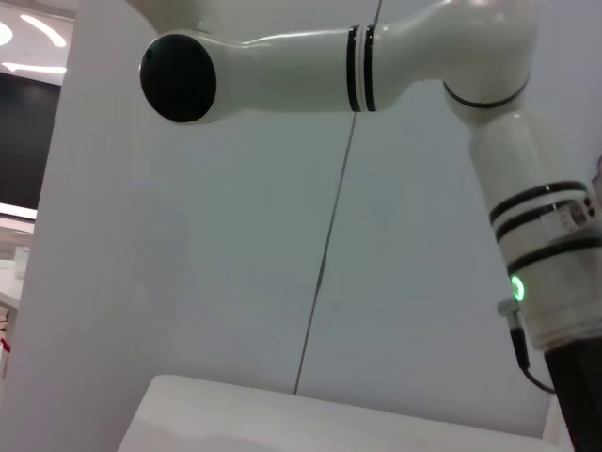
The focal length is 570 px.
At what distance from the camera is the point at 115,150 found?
72.9 cm

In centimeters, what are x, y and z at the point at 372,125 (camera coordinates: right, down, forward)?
(8.7, -13.6, 76.3)

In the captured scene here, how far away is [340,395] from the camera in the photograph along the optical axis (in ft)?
2.564

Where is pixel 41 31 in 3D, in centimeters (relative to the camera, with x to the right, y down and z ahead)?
(-161.8, -119.5, 350.6)

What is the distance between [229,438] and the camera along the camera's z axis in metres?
0.585

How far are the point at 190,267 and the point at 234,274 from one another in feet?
0.191

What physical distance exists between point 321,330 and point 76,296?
0.321m

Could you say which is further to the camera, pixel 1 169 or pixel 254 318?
pixel 1 169

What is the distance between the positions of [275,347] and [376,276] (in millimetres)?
167

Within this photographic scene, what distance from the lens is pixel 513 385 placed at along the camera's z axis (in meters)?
0.810

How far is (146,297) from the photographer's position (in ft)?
2.441

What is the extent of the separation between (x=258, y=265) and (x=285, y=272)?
0.038 m

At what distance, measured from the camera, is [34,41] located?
365.4 centimetres

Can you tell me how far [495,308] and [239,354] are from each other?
0.360 metres

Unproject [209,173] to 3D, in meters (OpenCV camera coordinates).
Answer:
(-0.128, -0.070, 0.743)

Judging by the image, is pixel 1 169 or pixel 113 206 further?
pixel 1 169

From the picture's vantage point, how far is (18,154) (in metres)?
4.090

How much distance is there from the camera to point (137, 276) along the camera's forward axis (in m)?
0.741

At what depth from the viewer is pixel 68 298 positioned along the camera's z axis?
734 millimetres

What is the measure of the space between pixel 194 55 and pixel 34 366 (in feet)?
1.727
